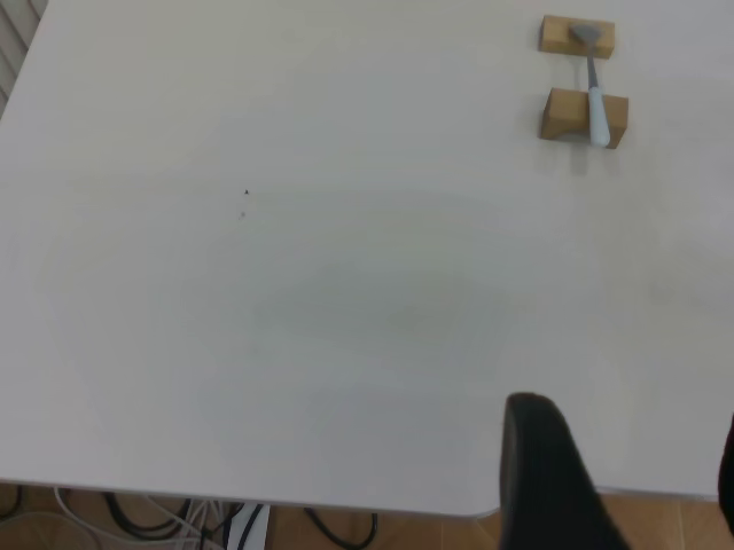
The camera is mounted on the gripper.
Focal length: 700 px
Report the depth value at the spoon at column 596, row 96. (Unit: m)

Close to 0.556 m.

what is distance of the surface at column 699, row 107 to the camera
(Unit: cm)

It's 60.0 cm away.

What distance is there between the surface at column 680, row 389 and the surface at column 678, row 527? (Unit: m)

The distance is about 0.963 m.

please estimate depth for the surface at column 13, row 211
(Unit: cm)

Estimated at 55.8 cm.

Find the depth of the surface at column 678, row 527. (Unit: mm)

It's 1304 mm away.

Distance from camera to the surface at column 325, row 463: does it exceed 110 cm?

no

